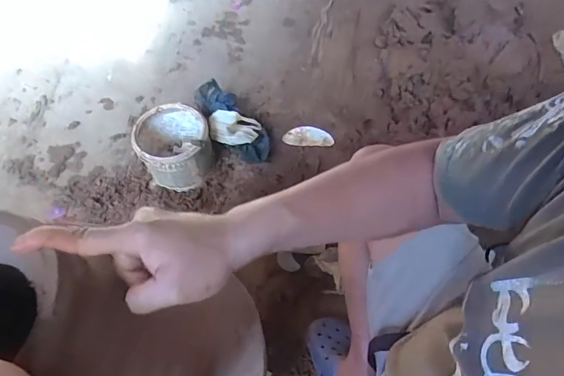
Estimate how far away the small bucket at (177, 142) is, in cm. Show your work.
Edges: (173, 103), (173, 191)
True span ≈ 23.3 cm
Span in pixels = 191 - 103 = 88 px
Focal length ≈ 390 px
Depth = focal length * true span / span in pixels = 390 * 23.3 / 88 = 103.3 cm
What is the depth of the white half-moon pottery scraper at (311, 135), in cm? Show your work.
Edges: (282, 138), (333, 139)
True span ≈ 14.8 cm
Span in pixels = sqrt((333 - 282)^2 + (139 - 138)^2) = 51 px
Depth = focal length * true span / span in pixels = 390 * 14.8 / 51 = 113.2 cm
